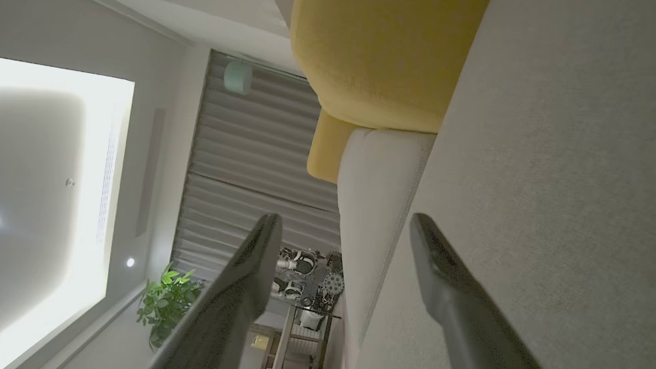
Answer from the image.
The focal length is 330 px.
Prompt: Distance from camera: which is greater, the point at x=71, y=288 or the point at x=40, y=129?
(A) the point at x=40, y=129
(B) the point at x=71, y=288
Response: B

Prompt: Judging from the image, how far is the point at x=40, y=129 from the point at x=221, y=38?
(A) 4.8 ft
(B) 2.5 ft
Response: A

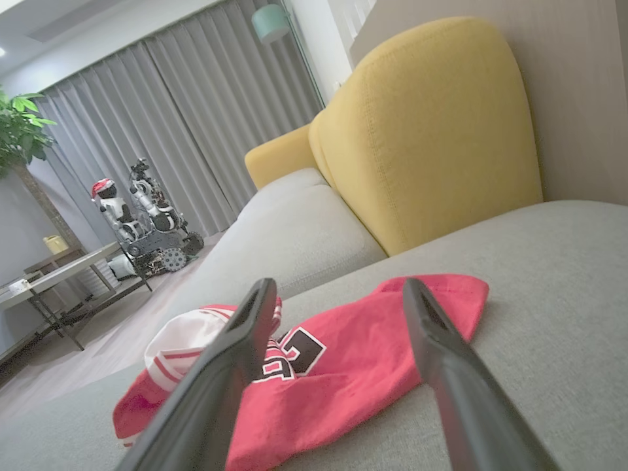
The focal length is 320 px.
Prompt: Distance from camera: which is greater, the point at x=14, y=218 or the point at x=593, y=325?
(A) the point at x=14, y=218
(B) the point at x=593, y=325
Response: A

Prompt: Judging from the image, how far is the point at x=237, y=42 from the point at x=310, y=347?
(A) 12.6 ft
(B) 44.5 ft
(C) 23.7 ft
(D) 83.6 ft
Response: A

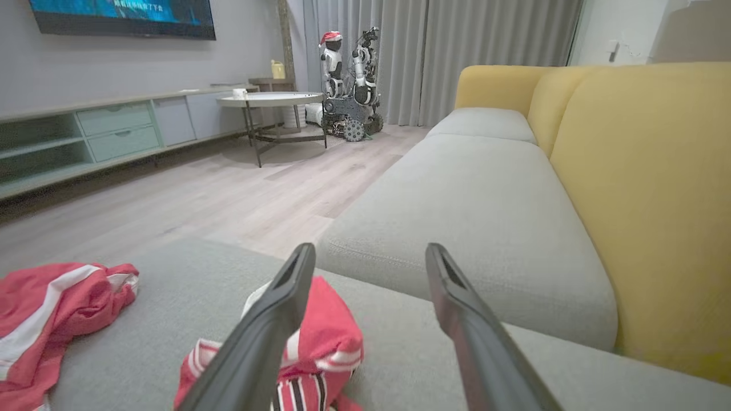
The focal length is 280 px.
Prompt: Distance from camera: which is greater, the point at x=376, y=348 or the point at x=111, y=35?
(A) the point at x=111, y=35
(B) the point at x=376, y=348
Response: A

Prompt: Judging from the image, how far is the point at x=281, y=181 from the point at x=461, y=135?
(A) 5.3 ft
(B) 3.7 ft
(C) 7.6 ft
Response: B

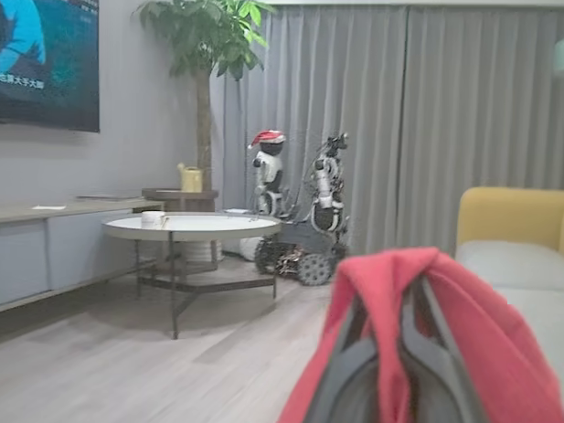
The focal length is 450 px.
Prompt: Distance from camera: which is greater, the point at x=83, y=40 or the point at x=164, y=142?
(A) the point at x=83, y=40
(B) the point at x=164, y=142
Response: B

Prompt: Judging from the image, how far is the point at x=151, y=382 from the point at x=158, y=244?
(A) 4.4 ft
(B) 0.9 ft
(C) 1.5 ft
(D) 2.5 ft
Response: A

